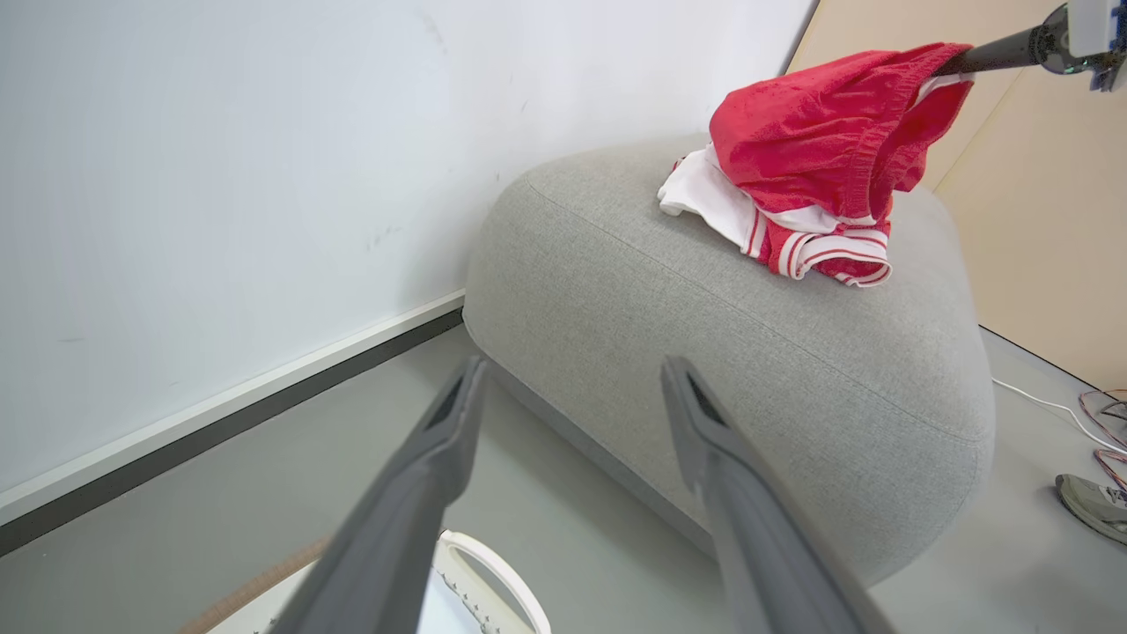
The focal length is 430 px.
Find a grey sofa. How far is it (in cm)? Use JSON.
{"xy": [836, 370], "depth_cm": 35.3}
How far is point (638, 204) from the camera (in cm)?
44.8
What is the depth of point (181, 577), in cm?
39.0
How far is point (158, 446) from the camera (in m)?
0.425
